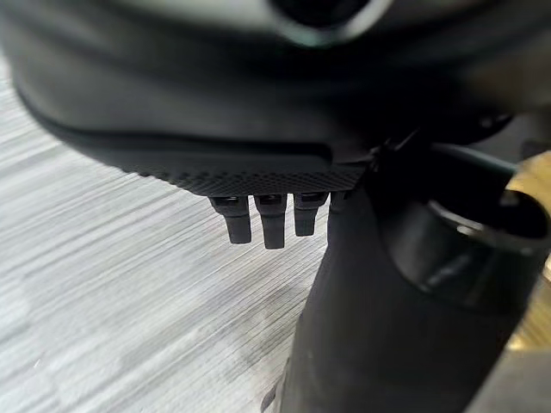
How far is point 238,199 from where the picture was taken (centimetres)? No need to be exact. 12
Not the pixel distance, the real one: how far is point 301,177 from point 263,321 (centimetres)? No need to be exact. 46
How much is the distance from point 100,307 to point 85,226 (centimetres)? No need to be exact. 17
